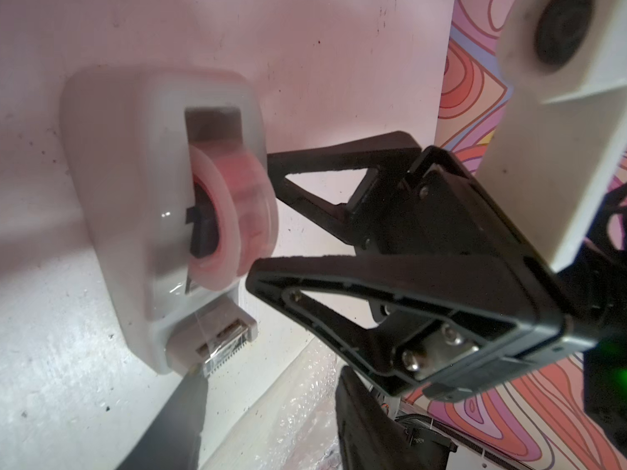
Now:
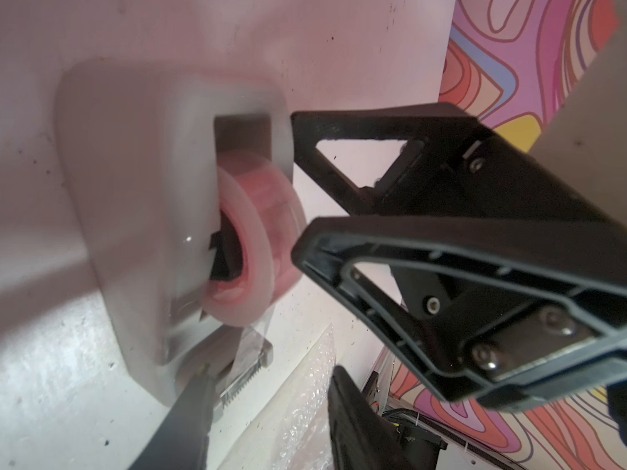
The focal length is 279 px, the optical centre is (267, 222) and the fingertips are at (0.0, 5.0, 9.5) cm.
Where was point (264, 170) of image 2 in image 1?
[238, 155]
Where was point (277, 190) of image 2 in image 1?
[250, 174]
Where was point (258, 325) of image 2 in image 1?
[239, 299]
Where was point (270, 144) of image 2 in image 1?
[241, 134]
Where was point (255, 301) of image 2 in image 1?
[228, 268]
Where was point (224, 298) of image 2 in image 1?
[203, 268]
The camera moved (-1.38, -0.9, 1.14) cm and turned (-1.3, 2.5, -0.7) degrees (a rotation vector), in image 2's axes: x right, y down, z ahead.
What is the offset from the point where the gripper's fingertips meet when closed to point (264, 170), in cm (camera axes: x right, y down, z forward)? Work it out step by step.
Same point in image 1: (238, 155)
Lens distortion: small
With the camera's turn undone = (238, 155) rotated by (1.3, -2.5, 0.7) degrees = (226, 147)
Shift in x = 226 - 264 = -38 px
Pixels from centre = 226 - 267 = -41 px
Depth = (focal length · move right - pixels from centre · move ahead) / shift = (279 · (-1.38) - (-41) · 1.14) / (-38) = (-385.02 - (-46.74)) / (-38) = -338.28 / (-38) = 8.9 cm
Right of the camera = (x - centre x) · depth / focal length = (264 - 267) · 8.9 / 279 = -0.1 cm
Down from the camera = (y - centre y) · depth / focal length = (170 - 222) · 8.9 / 279 = -1.7 cm
Offset = (right, down, depth) - fingertips = (-0.1, -1.7, 8.9) - (0.0, 5.0, 9.5) = (-0.1, -6.7, -0.6) cm
Would the fingertips close on that exact spot? no
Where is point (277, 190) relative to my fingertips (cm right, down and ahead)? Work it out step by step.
Same point in image 1: (250, 174)
Lens distortion: small
With the camera's turn undone = (250, 174) rotated by (1.3, -2.5, 0.7) degrees = (238, 167)
Shift in x = 238 - 277 = -39 px
Pixels from centre = 238 - 267 = -29 px
Depth = (focal length · move right - pixels from centre · move ahead) / shift = (279 · (-1.38) - (-29) · 1.14) / (-39) = (-385.02 - (-33.06)) / (-39) = -351.96 / (-39) = 9.0 cm
Right of the camera = (x - centre x) · depth / focal length = (277 - 267) · 9.0 / 279 = 0.3 cm
Down from the camera = (y - centre y) · depth / focal length = (190 - 222) · 9.0 / 279 = -1.0 cm
Offset = (right, down, depth) - fingertips = (0.3, -1.0, 9.0) - (0.0, 5.0, 9.5) = (0.3, -6.0, -0.5) cm
Would the fingertips close on that exact spot? no
